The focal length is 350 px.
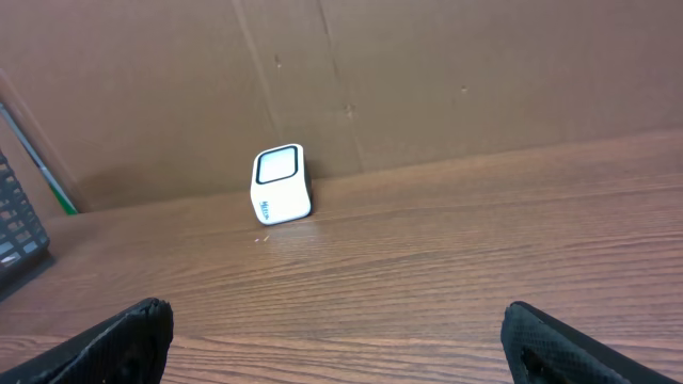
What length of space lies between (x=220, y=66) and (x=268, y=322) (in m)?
0.473

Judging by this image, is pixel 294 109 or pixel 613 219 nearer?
pixel 613 219

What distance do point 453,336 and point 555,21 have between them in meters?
0.446

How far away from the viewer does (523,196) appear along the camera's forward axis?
0.447m

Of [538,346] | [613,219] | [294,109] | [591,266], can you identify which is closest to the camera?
[538,346]

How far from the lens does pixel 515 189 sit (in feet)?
1.530

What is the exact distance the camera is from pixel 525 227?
393 mm

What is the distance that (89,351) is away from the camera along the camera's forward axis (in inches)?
2.58

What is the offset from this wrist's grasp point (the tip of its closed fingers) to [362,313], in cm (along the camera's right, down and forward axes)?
(2.4, 8.7, 24.9)

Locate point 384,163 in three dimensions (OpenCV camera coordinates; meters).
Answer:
(0.085, -0.049, 0.638)

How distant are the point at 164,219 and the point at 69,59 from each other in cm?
38.6

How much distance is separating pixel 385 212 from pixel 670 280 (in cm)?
30.5

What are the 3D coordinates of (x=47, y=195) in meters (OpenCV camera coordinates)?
(-0.803, 0.014, 0.945)

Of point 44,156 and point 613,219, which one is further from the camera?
point 44,156

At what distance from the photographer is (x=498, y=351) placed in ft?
0.888

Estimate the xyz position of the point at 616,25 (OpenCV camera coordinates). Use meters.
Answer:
(0.369, -0.220, 0.456)

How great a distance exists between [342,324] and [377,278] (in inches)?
2.69

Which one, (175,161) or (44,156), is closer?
(175,161)

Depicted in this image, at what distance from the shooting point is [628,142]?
0.499 metres

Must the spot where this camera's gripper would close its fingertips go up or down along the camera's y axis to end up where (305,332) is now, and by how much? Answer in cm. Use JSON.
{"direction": "down", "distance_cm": 10.5}

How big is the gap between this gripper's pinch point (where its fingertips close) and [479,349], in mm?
234

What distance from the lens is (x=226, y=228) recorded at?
597 mm

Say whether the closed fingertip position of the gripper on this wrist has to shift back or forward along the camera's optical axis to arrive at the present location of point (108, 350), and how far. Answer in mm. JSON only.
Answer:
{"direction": "back", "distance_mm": 24}

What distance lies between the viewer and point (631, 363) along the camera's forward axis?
2.40 inches

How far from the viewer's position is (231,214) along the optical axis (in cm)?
64.3

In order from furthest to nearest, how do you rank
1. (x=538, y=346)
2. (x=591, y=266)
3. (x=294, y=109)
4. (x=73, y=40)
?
1. (x=73, y=40)
2. (x=294, y=109)
3. (x=591, y=266)
4. (x=538, y=346)

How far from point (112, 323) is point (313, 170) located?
0.613 meters
